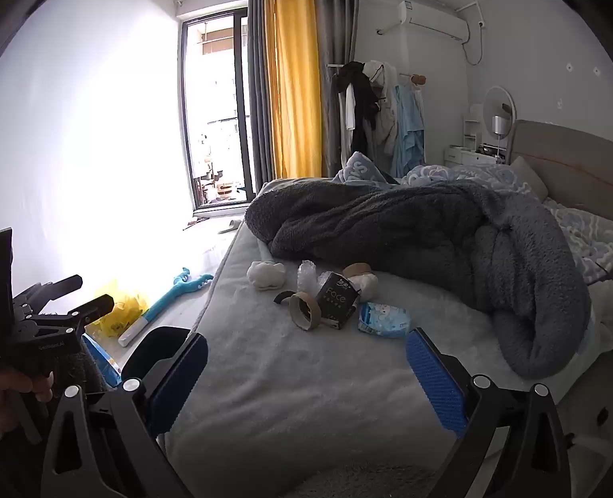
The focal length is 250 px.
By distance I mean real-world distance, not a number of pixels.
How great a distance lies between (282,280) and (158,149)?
1.923m

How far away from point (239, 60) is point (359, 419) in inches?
107.96

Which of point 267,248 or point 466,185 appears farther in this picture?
point 267,248

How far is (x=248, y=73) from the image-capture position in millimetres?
1677

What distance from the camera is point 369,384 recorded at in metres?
0.245

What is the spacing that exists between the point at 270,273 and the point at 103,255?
3.971 feet

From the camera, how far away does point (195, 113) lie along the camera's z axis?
7.018 feet

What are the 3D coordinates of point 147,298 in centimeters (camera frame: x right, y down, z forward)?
(-80.4, 24.1, 103.9)

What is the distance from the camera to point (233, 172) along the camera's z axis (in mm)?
3291

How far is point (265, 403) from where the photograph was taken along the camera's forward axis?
0.228 m

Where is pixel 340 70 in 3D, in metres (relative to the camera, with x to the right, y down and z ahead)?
(0.284, -1.513, 1.661)

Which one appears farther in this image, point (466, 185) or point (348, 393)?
point (466, 185)

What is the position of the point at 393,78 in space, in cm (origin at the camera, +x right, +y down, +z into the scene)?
(76.0, -152.0, 169.1)

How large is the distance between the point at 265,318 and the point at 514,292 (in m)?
0.370

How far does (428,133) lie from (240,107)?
75.24 inches

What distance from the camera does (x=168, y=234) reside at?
1864 mm

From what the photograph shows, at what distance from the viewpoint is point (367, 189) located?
0.589 m

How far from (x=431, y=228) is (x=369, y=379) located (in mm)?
332

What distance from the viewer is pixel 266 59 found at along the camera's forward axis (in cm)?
161.6

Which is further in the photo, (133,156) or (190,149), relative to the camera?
(190,149)

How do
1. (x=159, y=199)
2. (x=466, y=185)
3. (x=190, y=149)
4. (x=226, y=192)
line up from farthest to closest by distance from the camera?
(x=226, y=192), (x=190, y=149), (x=159, y=199), (x=466, y=185)

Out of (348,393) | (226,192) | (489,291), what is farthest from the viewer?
(226,192)

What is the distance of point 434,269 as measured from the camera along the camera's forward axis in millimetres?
421
